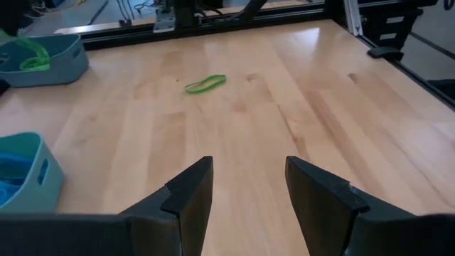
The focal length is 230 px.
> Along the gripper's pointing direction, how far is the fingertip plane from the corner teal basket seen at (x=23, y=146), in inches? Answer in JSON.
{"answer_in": 5.6}
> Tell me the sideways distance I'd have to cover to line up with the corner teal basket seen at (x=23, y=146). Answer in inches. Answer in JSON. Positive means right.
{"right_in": -9.7}
